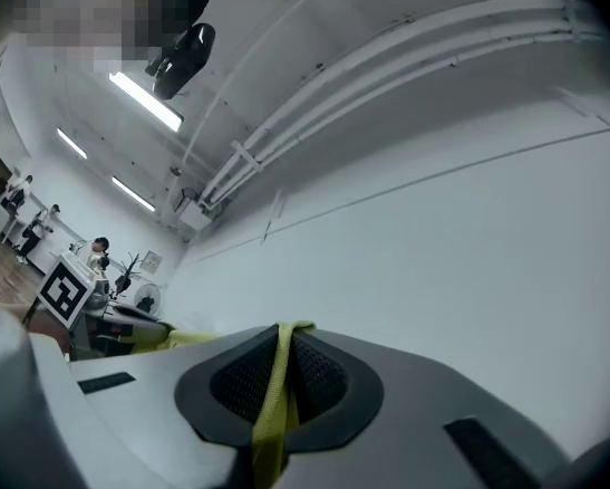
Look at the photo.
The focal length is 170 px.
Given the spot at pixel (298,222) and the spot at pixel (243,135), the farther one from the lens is the spot at pixel (243,135).
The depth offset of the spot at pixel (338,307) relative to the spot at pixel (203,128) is -124.0 centimetres.
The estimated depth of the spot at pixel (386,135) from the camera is 107.8 centimetres.
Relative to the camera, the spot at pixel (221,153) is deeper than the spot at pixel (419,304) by 177.7 centimetres.
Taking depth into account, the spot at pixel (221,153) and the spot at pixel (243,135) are 52.8 centimetres apart.
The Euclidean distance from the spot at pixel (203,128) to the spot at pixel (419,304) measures 295.5 centimetres.
